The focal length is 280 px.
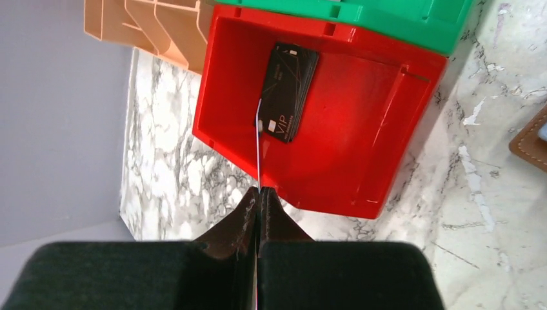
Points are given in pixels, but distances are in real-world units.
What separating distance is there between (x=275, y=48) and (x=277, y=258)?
0.921ft

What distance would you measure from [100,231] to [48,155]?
0.220 meters

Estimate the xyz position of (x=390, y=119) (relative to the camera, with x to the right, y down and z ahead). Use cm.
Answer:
(7.5, -2.5, 18.2)

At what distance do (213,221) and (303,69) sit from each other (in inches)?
9.91

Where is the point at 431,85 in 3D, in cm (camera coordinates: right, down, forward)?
(9.6, -4.5, 17.2)

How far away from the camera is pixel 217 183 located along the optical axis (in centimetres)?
38.7

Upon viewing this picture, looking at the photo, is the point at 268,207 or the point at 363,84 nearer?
the point at 268,207

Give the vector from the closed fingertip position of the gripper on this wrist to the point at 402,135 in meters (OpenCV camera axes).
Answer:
(0.092, -0.034, 0.036)

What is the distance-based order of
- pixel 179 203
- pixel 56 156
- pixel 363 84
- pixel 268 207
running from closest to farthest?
pixel 268 207, pixel 363 84, pixel 179 203, pixel 56 156

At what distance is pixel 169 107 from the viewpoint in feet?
1.501

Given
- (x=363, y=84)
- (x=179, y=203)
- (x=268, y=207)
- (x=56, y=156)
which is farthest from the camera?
(x=56, y=156)

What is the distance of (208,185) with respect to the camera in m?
0.401

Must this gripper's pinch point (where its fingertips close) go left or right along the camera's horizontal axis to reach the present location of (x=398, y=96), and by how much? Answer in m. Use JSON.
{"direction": "right", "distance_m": 0.085}

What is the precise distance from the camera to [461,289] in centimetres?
20.1

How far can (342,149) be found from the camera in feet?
0.828

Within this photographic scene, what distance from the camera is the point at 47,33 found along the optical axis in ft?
1.451

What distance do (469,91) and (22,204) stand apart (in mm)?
725

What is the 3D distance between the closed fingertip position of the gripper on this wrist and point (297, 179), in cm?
7.1

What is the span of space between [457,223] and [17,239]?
75.5 cm

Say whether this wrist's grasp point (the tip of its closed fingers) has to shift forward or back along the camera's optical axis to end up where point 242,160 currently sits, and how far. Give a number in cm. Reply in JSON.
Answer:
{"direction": "forward", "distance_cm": 7.7}

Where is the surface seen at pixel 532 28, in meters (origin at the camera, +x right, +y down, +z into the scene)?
(0.151, -0.076, 0.164)

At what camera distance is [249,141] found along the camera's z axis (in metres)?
0.277

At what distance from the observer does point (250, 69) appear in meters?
0.281

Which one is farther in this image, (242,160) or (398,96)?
(242,160)

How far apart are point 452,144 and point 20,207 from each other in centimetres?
71.5

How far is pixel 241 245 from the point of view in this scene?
74mm

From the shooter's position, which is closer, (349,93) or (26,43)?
(349,93)
